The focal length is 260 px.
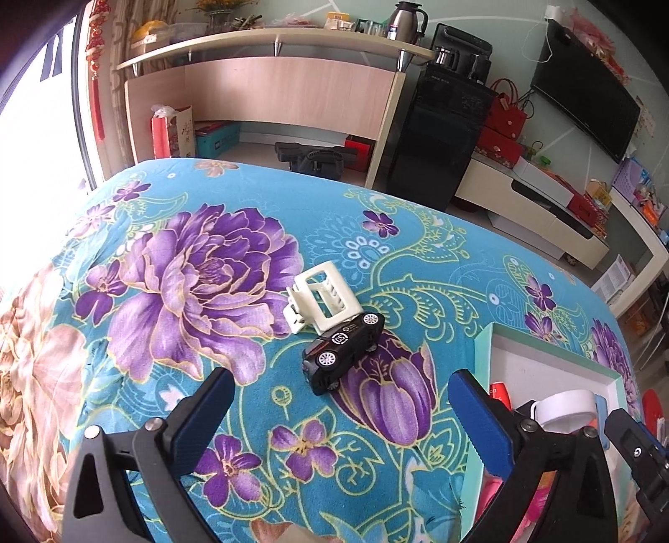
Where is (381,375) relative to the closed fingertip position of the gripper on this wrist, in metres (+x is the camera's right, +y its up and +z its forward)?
(0.032, -0.026, 0.055)

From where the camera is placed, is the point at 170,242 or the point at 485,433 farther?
the point at 170,242

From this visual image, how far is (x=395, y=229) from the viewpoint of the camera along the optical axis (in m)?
0.287

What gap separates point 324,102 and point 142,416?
1.382 meters

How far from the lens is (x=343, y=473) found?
0.135m

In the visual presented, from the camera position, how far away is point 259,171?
33.5 cm

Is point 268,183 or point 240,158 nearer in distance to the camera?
point 268,183

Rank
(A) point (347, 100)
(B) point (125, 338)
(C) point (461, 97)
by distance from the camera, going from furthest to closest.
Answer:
(A) point (347, 100) → (C) point (461, 97) → (B) point (125, 338)

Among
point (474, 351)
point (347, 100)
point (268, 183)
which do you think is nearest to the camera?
point (474, 351)

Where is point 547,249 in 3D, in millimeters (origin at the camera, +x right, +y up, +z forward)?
(1343, 292, 1242)

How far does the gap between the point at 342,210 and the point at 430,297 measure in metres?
0.143

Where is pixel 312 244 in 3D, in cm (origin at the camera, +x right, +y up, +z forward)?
(-2.6, 5.0, 25.3)

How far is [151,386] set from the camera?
5.46 inches

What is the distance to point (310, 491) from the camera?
12.4cm

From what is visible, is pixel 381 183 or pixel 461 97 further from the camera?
pixel 381 183

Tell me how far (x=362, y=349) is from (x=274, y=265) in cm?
11.2

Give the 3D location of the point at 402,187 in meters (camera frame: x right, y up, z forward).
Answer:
(0.306, 0.520, 1.145)

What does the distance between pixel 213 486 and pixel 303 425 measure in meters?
0.075

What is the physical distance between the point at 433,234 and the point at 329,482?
0.931 ft

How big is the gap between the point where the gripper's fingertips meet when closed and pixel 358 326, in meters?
0.047

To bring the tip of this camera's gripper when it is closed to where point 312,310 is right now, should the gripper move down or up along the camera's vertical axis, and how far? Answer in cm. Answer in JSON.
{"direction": "up", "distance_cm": 2.3}

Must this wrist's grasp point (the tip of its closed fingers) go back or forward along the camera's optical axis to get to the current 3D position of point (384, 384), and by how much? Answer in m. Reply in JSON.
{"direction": "forward", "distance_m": 0.051}

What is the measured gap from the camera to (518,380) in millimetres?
195

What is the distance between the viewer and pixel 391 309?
0.734 ft

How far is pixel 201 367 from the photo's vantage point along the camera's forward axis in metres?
0.160

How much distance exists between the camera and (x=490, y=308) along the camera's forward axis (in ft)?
0.807

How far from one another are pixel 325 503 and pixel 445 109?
4.040 feet
